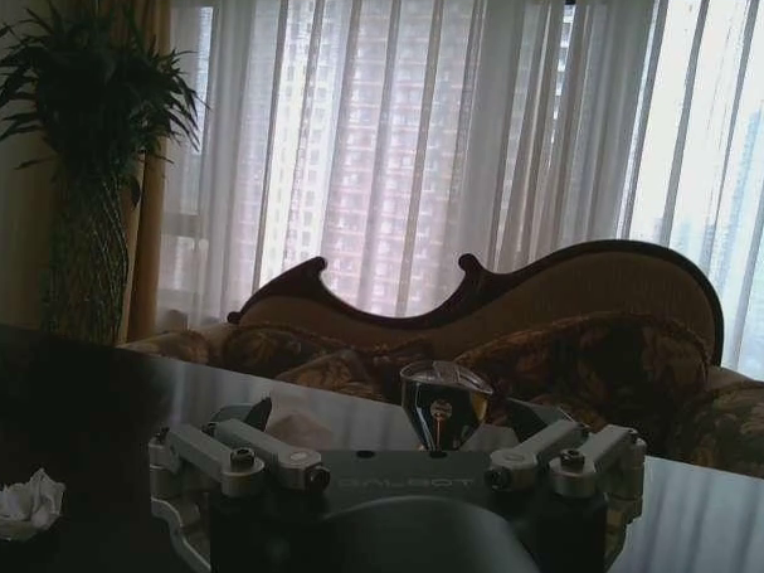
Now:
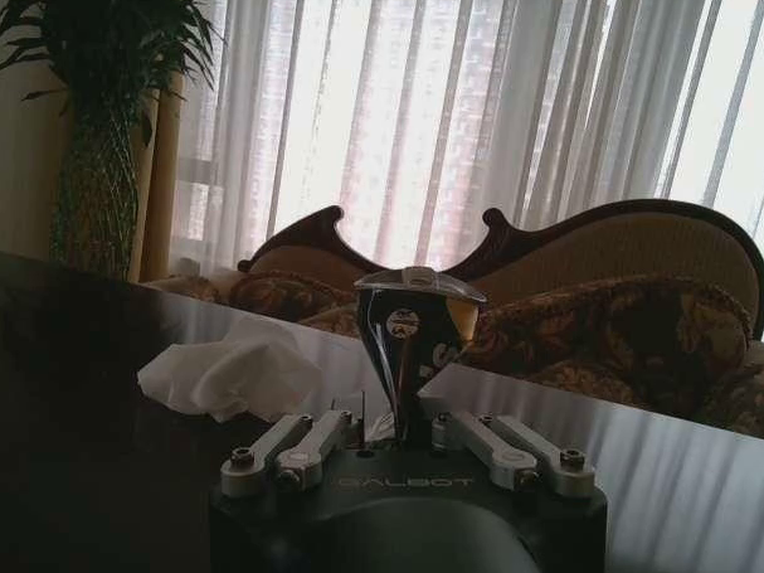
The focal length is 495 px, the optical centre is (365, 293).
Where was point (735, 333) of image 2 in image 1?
[694, 361]
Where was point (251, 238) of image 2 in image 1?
[237, 288]
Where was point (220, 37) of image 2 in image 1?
[203, 102]
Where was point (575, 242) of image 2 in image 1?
[545, 283]
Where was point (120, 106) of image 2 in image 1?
[110, 171]
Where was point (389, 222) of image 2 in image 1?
[370, 268]
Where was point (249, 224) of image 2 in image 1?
[236, 275]
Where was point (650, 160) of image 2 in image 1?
[608, 202]
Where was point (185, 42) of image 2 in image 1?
[171, 109]
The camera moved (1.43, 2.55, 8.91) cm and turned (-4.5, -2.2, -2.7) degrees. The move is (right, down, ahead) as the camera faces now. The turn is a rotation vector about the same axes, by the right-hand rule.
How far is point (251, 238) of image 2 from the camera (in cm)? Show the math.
Match in image 1: (237, 288)
Lens distortion: small
Corrected for the turn = (237, 288) rotated by (4.5, 2.2, 2.7) degrees = (258, 244)
Disparity in x = 258 − 251 = 7 px, too small to triangulate
Depth ≈ 246.4 cm
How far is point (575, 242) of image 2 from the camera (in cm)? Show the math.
Match in image 1: (545, 283)
Lens distortion: small
Corrected for the turn = (545, 283) rotated by (4.5, 2.2, 2.7) degrees = (569, 253)
Disparity in y = 253 − 242 = 11 px
Pixels from centre = 253 − 293 = -40 px
Depth = (focal length × move down − pixels from centre × move ahead) / disparity = (495 × 2.55 − (-40) × 8.91) / 11 = (1262.25 − (-356.4)) / 11 = 1618.65 / 11 = 147.2 cm
